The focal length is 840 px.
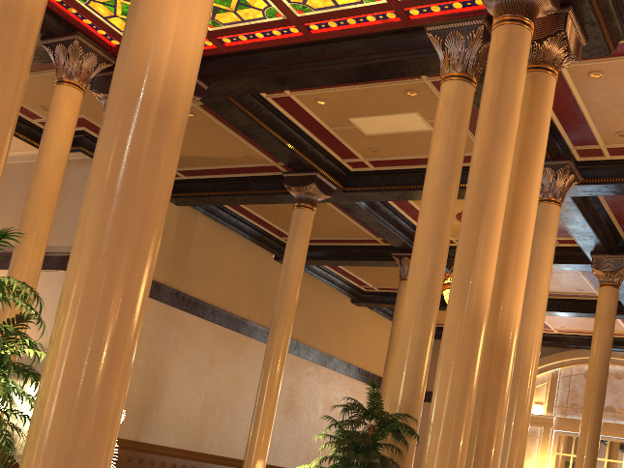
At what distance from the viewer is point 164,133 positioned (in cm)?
364

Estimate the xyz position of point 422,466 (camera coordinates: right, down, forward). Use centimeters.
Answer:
(92, 187, 658)

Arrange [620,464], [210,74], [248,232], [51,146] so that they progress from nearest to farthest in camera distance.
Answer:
[51,146] → [210,74] → [248,232] → [620,464]

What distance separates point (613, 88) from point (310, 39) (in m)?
3.58

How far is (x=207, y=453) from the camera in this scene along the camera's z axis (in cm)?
1730

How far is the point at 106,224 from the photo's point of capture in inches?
137

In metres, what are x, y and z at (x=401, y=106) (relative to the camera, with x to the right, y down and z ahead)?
(1.17, -1.66, 11.45)

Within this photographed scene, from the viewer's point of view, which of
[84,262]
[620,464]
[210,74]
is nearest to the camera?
[84,262]

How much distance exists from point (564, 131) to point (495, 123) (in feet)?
14.4

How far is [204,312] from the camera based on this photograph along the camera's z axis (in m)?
17.2

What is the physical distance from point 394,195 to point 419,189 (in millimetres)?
574

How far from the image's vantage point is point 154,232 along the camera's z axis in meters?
3.57

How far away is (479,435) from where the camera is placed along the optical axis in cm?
722

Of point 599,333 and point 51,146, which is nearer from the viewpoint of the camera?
point 51,146

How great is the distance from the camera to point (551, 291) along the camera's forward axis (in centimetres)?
1890

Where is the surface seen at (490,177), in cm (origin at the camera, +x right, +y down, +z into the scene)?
(150, -47, 713)

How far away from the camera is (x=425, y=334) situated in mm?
7907

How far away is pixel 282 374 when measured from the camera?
1282 centimetres

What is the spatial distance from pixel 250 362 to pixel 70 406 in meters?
15.5

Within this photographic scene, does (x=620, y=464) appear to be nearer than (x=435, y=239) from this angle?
No

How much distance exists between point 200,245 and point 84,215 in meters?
13.7

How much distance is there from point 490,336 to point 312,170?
21.0 ft

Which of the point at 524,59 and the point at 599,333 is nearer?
the point at 524,59
